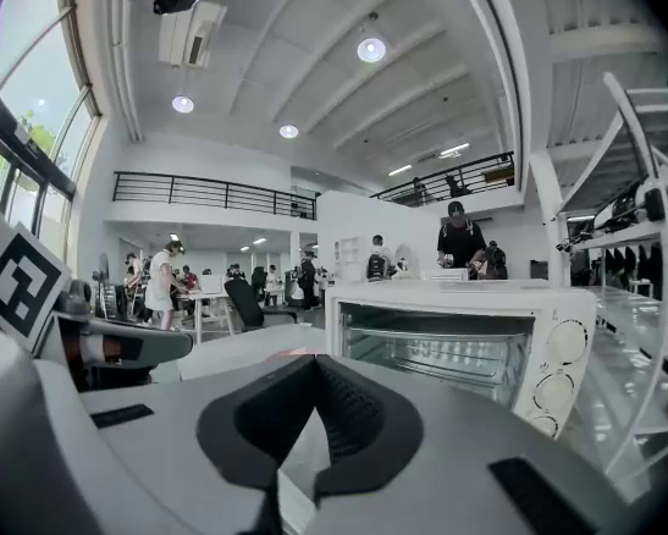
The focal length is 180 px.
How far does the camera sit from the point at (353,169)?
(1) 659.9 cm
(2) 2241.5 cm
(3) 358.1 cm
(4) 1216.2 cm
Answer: (1)
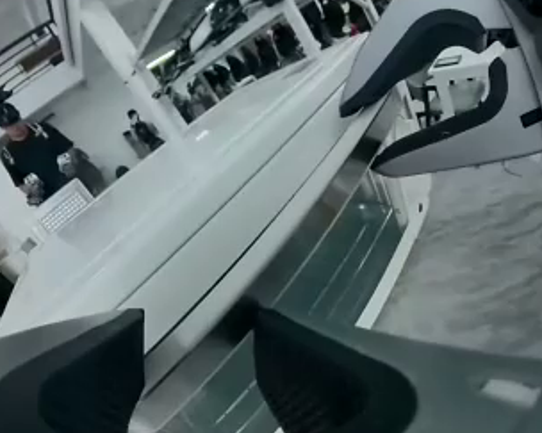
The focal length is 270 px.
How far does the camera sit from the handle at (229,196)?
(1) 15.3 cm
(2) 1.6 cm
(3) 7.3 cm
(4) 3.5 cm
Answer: (1)
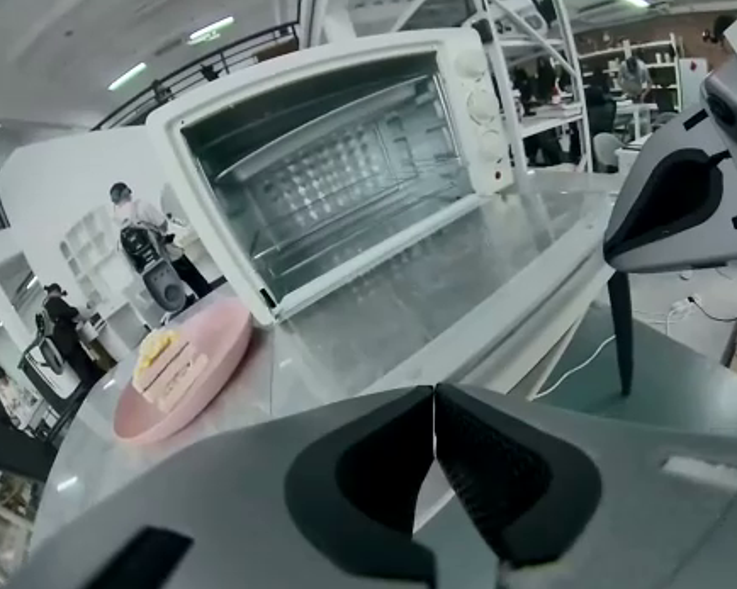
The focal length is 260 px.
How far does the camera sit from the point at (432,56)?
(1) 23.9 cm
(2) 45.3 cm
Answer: (1)
